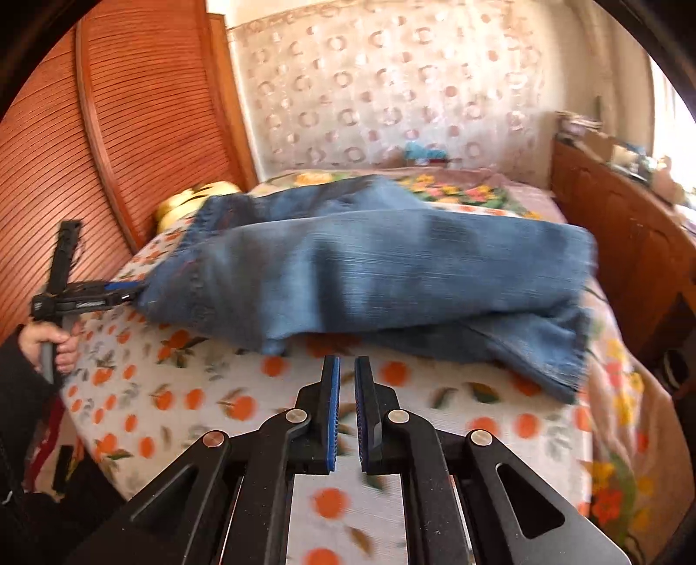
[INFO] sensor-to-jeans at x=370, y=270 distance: 0.17 m
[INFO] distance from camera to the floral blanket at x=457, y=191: 1.02 m
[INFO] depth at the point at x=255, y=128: 1.89 m
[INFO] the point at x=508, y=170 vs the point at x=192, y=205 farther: the point at x=508, y=170
